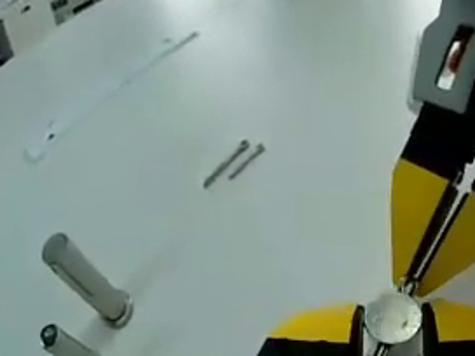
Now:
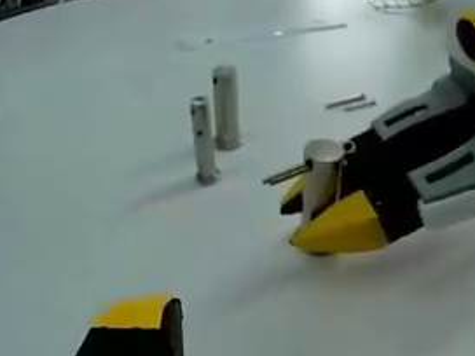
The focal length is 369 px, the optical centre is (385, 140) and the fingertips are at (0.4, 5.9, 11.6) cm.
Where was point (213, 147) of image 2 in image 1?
[102, 343]
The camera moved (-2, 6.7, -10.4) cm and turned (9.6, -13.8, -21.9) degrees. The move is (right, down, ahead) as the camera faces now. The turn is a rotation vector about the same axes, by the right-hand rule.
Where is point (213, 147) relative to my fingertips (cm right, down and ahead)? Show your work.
Match in image 1: (102, 343)
Lens distortion: too large to triangulate
Depth by eye ≈ 23.5 cm
Right of the camera ≈ -11.8 cm
Down from the camera ≈ 0.5 cm
Offset = (right, down, depth) - fingertips = (-11.8, 0.5, 23.5) - (0.4, 5.9, 11.6) = (-12.2, -5.4, 11.9) cm
Would closing now pinch that exact spot? no
